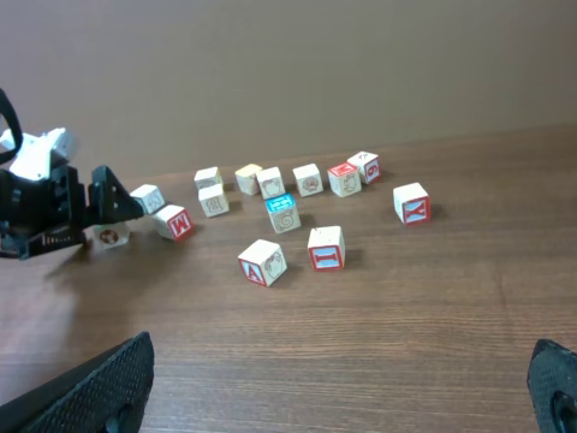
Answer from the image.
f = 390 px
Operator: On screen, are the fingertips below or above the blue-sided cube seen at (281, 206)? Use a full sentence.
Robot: The fingertips appear below the blue-sided cube seen at (281, 206) in the picture.
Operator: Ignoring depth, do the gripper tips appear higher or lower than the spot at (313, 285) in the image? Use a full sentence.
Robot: The gripper tips are lower in the image.
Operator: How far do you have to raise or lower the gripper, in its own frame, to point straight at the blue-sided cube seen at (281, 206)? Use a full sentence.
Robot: In the gripper's frame, the vertical correction needed to align with the blue-sided cube seen at (281, 206) is 9.9 centimetres down.
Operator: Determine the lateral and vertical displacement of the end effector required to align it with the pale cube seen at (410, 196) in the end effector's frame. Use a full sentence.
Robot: To center the pale cube seen at (410, 196) on the tool axis, the gripper moves 6.9 centimetres right and 7.8 centimetres down.
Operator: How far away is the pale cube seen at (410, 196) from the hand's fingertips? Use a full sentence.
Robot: Measured at the fingertips, my distance to the pale cube seen at (410, 196) is 32.0 centimetres.
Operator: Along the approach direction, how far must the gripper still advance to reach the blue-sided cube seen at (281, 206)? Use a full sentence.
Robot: The fingertips would draw level with the blue-sided cube seen at (281, 206) after a forward move of 32.5 centimetres.
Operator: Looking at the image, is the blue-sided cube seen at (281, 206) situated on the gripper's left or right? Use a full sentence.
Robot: In this image, the blue-sided cube seen at (281, 206) sits on the gripper's left.
